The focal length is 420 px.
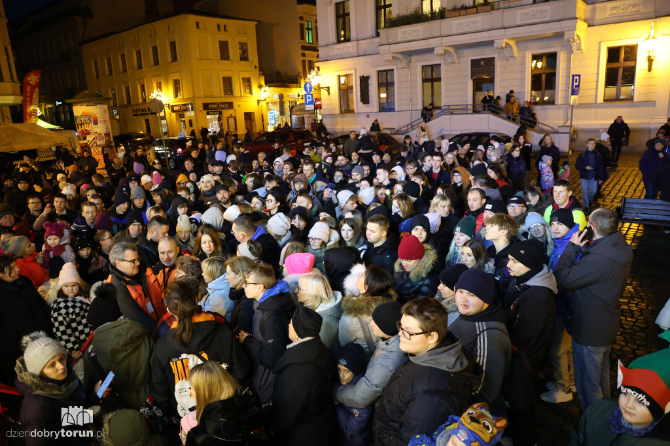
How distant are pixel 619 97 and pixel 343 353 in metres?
22.0

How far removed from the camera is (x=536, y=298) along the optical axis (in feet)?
11.4

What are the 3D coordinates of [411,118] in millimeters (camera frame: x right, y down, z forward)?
(4593, -6235, 24891)

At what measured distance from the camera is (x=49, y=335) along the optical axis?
13.3 ft

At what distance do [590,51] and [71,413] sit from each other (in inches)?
923

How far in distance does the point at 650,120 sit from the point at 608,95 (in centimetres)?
213

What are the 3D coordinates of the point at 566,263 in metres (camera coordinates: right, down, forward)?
(2.28, 0.40, 4.11)

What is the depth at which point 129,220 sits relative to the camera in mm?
7176

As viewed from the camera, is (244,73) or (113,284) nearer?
(113,284)

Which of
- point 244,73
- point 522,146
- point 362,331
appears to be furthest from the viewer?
point 244,73

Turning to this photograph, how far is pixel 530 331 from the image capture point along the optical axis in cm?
351

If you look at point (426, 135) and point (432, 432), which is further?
point (426, 135)

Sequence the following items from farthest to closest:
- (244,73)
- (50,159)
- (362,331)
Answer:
1. (244,73)
2. (50,159)
3. (362,331)

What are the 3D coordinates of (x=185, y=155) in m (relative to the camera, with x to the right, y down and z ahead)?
(-5.89, -2.67, 16.41)

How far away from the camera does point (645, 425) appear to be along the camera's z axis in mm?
2156

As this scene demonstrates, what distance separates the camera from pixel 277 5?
43.4 metres

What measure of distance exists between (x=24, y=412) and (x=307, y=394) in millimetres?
1781

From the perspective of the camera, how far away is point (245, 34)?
127 ft

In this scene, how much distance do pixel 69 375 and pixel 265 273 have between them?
156 centimetres

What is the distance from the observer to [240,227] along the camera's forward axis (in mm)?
5543

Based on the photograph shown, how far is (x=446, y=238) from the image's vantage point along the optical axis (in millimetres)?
5922

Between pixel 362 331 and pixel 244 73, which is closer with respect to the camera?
pixel 362 331

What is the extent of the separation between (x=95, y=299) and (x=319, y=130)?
21.9m
